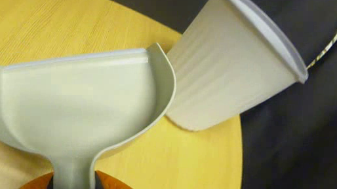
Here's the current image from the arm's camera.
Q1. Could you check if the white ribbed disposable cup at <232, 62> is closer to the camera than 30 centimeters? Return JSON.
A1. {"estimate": true}

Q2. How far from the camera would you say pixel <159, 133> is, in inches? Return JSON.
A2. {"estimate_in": 11.8}

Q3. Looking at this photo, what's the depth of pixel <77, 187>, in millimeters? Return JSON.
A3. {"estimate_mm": 104}

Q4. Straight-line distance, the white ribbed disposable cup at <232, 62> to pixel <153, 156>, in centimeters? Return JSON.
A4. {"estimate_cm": 16.1}

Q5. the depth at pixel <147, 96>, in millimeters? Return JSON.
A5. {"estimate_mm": 181}

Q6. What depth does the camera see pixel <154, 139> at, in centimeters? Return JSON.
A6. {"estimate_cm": 29.0}

